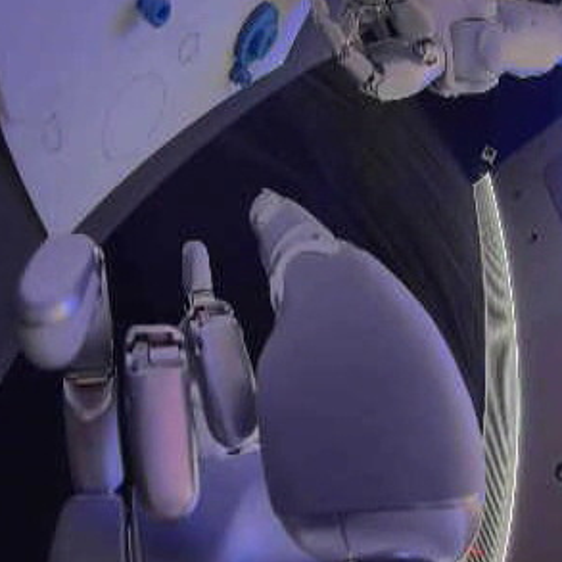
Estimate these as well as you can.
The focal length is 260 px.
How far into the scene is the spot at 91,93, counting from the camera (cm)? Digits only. 11.1
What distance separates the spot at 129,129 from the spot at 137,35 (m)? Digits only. 0.068
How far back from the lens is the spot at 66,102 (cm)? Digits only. 9.8
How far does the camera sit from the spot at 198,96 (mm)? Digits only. 236
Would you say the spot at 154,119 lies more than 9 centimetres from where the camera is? yes
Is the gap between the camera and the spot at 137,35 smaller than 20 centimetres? yes
